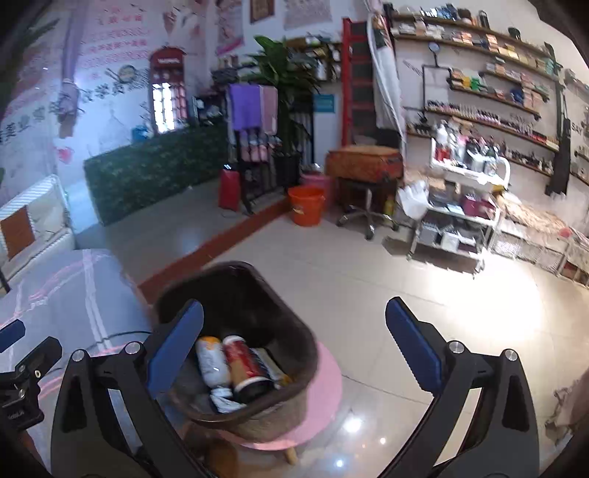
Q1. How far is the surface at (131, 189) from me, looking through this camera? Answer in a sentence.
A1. In camera coordinates, the surface at (131, 189) has a depth of 6.2 feet.

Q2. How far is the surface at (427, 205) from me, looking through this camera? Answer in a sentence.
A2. In camera coordinates, the surface at (427, 205) has a depth of 3.7 feet.

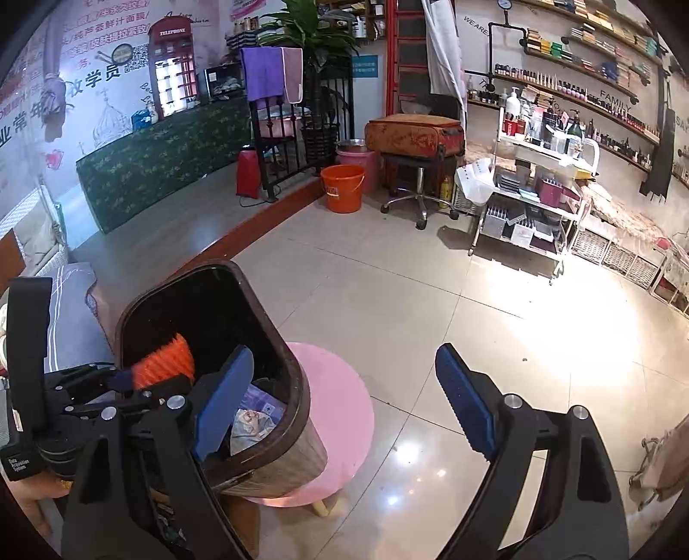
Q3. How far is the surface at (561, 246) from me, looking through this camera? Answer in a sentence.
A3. In camera coordinates, the surface at (561, 246) has a depth of 3.4 feet.

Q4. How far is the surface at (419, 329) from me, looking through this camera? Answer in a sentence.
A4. In camera coordinates, the surface at (419, 329) has a depth of 3.2 feet.

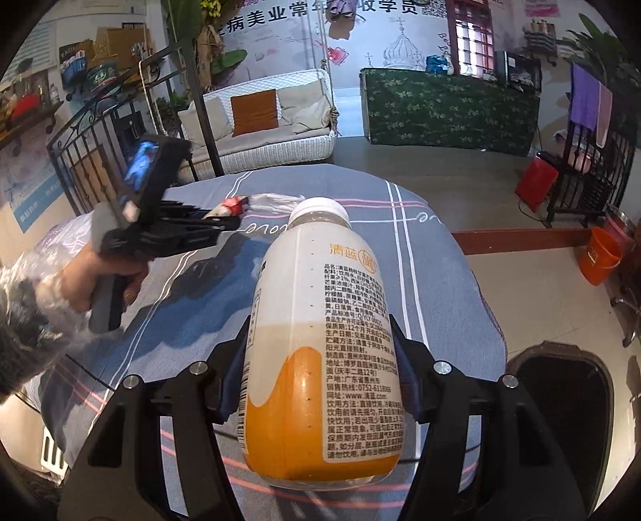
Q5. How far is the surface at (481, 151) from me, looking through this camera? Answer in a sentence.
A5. In camera coordinates, the surface at (481, 151) has a depth of 6.1 feet.

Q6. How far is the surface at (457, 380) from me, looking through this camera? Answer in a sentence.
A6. In camera coordinates, the surface at (457, 380) has a depth of 0.2 feet.

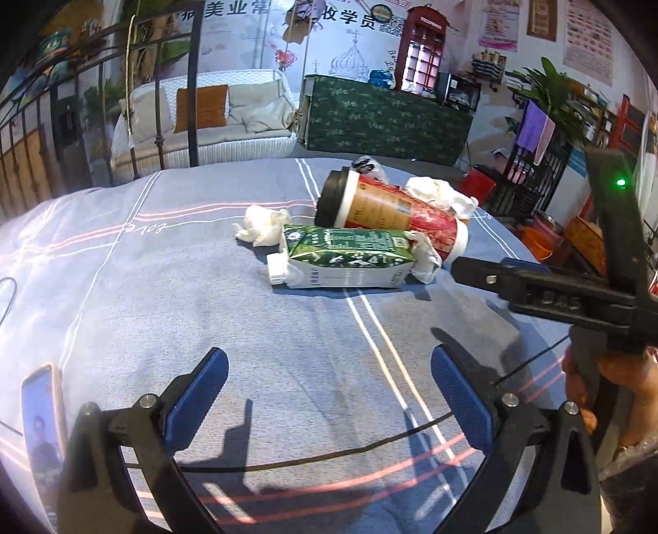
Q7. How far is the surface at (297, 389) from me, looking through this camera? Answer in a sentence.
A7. In camera coordinates, the surface at (297, 389) has a depth of 0.5 feet.

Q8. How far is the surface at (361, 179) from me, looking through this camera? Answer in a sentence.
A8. In camera coordinates, the surface at (361, 179) has a depth of 0.9 feet.

